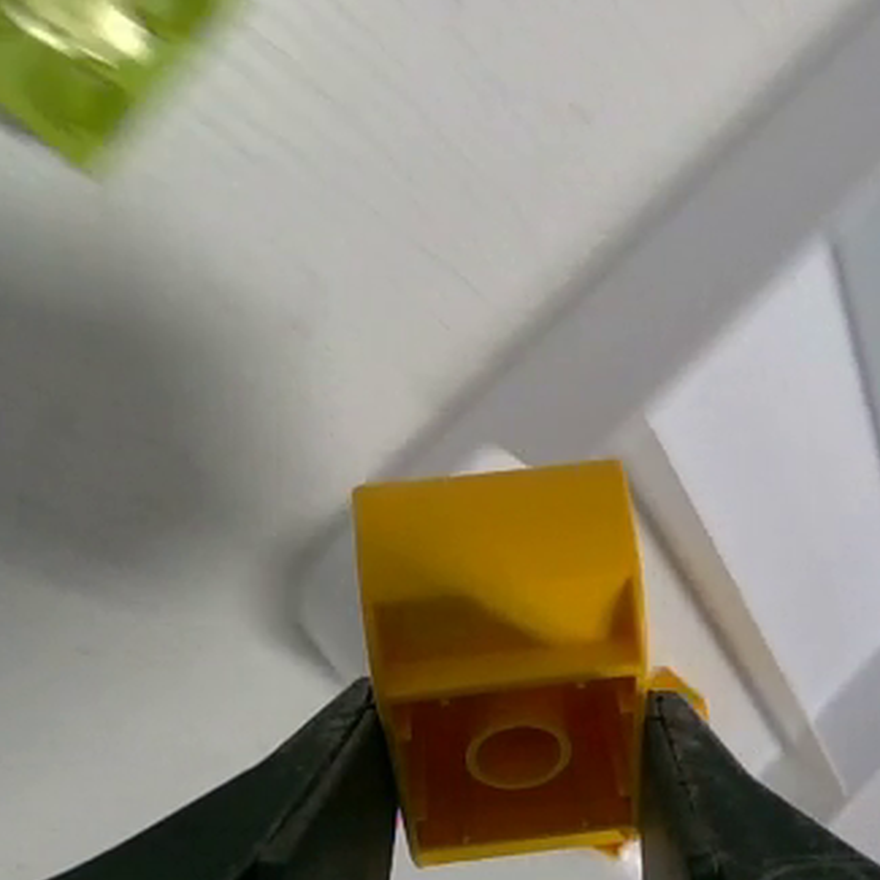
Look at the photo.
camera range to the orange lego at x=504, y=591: 12 cm
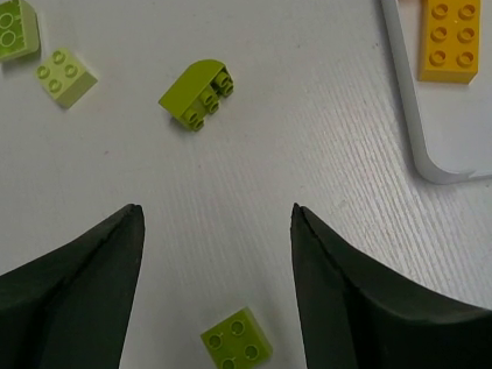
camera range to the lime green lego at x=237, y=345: 27 cm
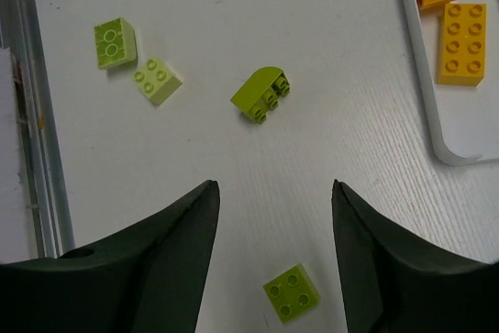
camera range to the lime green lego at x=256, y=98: 30 cm
